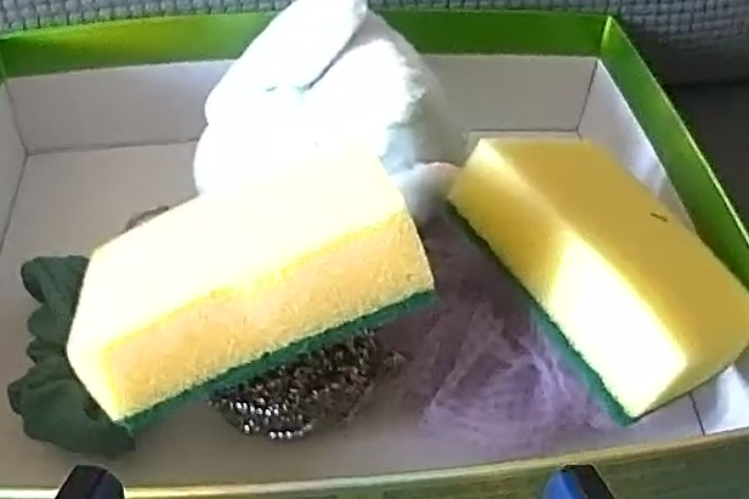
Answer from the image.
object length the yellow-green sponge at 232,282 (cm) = 9.1
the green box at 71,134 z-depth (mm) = 321
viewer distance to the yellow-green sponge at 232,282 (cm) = 17.6
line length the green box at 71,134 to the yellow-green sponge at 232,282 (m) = 0.186
